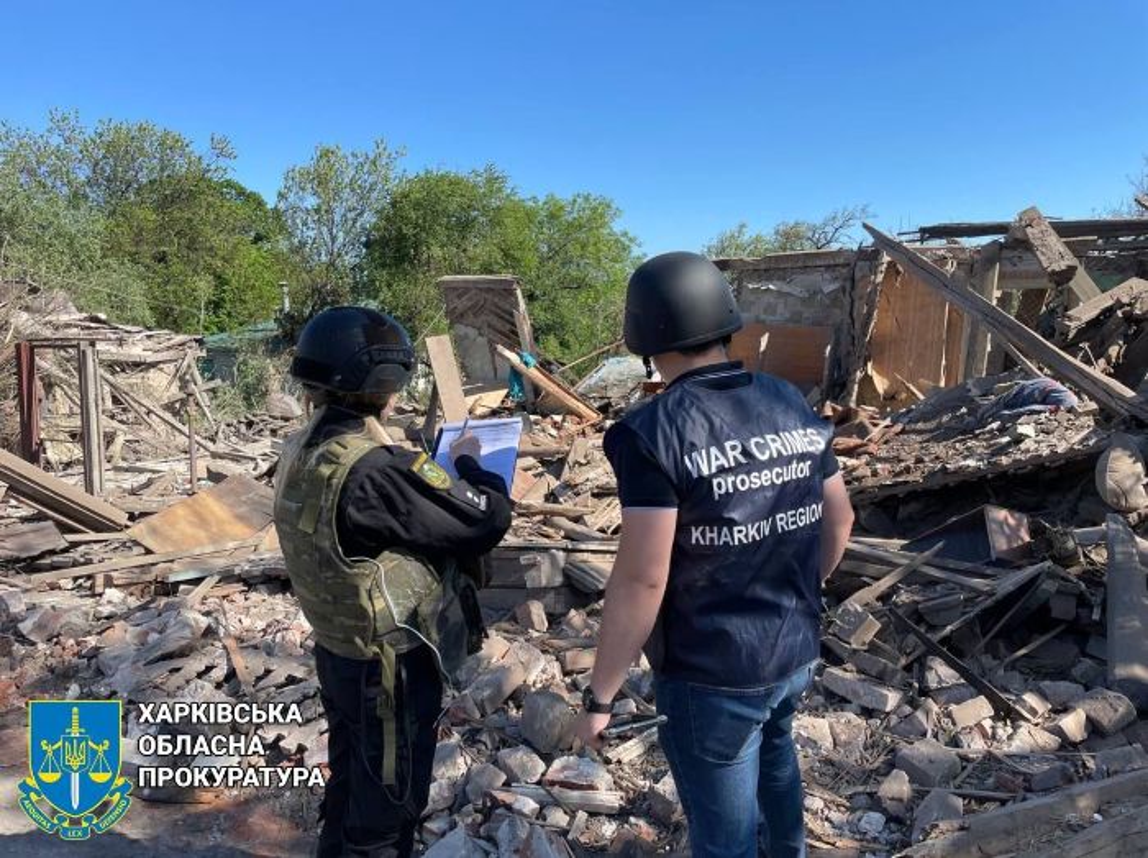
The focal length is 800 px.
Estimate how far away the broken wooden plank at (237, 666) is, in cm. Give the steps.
Opposite edges: (227, 637), (249, 695)
True size ≈ 33.8 cm
Apparent size = √((249 - 227)² + (695 - 637)²) = 62 px
Depth = focal length · true size / apparent size = 800 · 33.8 / 62 = 436.1 cm
